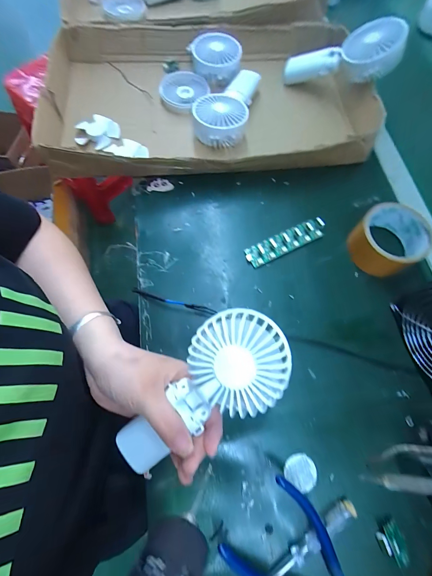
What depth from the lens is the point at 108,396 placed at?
0.243 metres

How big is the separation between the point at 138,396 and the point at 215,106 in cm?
43.2

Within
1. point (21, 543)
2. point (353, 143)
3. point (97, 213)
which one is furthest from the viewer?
point (97, 213)

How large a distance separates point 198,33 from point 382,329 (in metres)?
0.598

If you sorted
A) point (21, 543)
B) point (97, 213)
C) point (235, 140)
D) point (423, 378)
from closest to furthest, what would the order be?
point (21, 543)
point (423, 378)
point (235, 140)
point (97, 213)

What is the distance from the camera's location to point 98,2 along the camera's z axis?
55.0cm

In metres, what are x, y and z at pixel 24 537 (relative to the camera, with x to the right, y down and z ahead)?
(-0.124, 0.161, 0.167)

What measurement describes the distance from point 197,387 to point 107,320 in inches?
4.97

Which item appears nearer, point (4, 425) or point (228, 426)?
point (4, 425)

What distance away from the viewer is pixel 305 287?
14.09 inches

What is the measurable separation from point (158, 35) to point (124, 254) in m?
0.771

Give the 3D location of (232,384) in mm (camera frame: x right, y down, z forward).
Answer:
(13, 77, 206)

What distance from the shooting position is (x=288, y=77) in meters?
0.487

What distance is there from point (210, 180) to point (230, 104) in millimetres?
119

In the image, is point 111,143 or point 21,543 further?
point 111,143

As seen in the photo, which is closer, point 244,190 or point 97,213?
point 244,190

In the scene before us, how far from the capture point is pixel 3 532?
160 millimetres

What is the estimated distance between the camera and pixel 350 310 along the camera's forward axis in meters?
0.349

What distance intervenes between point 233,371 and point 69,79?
0.666 meters

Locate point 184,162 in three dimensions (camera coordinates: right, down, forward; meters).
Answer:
(-0.046, -0.182, 0.376)

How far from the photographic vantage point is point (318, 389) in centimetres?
30.8

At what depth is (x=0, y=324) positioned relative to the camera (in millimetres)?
181

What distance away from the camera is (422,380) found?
12.15 inches
